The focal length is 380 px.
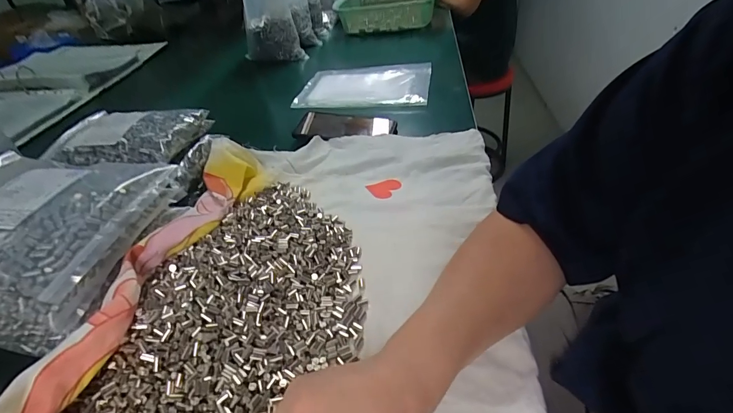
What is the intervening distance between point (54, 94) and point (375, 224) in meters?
0.88

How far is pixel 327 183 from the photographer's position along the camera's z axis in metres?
0.53

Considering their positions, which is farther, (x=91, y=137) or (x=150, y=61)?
(x=150, y=61)

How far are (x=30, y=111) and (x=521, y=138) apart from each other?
1663 mm

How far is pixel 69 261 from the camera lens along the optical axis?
318 mm

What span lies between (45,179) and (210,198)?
160 mm

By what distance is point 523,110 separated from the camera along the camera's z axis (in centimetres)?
158.3

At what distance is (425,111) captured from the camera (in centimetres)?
69.4

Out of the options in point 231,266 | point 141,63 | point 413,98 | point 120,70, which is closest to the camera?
point 231,266

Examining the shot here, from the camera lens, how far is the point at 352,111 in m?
0.72

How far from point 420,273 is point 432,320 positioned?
0.403 feet

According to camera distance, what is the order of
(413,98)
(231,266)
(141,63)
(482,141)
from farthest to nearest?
1. (141,63)
2. (413,98)
3. (482,141)
4. (231,266)

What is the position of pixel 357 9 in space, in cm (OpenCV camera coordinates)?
(-2.4, -53.7, 103.7)

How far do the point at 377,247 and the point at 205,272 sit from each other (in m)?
0.18

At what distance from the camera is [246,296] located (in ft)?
1.17

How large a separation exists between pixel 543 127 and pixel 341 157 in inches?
55.95

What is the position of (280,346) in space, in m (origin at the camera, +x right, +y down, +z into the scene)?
(-0.074, 0.119, 0.325)

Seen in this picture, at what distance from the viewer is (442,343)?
248 millimetres

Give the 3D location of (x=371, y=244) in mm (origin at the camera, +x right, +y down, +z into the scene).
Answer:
(5, 43, 424)

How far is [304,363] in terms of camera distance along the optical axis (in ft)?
1.03

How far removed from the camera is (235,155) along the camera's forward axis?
20.76 inches

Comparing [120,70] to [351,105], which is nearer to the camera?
[351,105]

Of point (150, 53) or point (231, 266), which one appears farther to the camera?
point (150, 53)
